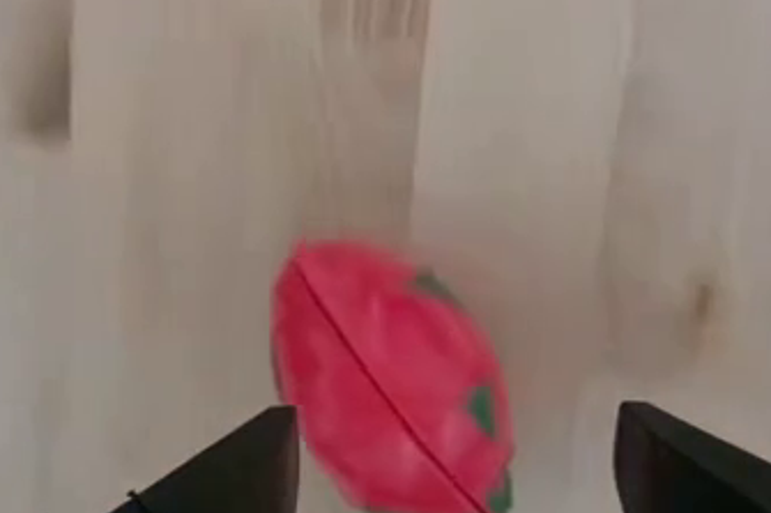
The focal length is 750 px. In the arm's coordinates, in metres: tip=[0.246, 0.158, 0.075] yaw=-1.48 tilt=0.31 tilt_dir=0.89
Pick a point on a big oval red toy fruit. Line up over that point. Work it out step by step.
Big oval red toy fruit: at (392, 387)
Spot straight below the gripper: (485, 362)
Gap right in the image ≈ -0.017 m
Gap up in the image ≈ -0.003 m
Image right, in the arm's axes = (cos(yaw), sin(yaw)) = (cos(-1.48), sin(-1.48)) = (0.091, -0.996)
Image up, in the arm's axes = (-sin(yaw), cos(yaw)) = (0.996, 0.091)
Move = gap right * image right + gap up * image up = -0.017 * (0.091, -0.996) + (-0.003) * (0.996, 0.091) = (-0.005, 0.017) m
Target = tip + move = (0.246, 0.158) + (-0.005, 0.017) = (0.241, 0.175) m
Distance to move = sqrt((-0.005)^2 + 0.017^2) = 0.018 m
Lined up before moving (within 0.02 m)? 0.018 < 0.02, so yes
